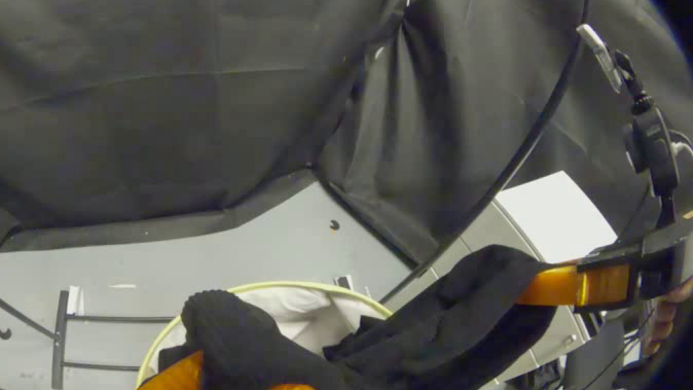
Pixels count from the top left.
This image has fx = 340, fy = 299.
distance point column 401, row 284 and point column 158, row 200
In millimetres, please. 832 millimetres
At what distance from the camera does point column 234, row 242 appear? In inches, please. 41.4 inches
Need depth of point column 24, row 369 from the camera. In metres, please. 0.416 metres
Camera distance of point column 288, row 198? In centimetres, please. 133.1 centimetres
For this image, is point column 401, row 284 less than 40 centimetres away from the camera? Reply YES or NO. NO
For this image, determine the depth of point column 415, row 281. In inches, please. 35.3 inches
